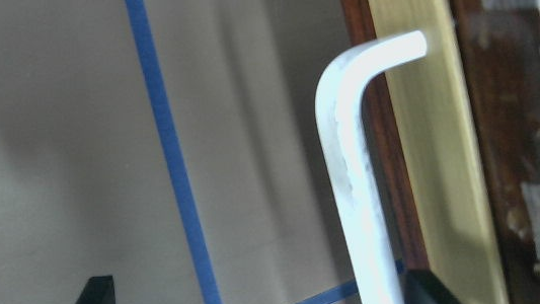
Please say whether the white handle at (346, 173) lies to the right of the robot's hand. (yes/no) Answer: yes
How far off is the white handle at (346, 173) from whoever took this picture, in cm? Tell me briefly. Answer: Its depth is about 12.7 centimeters.
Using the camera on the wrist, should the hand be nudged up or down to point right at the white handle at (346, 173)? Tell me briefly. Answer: Head up to aim at the white handle at (346, 173).
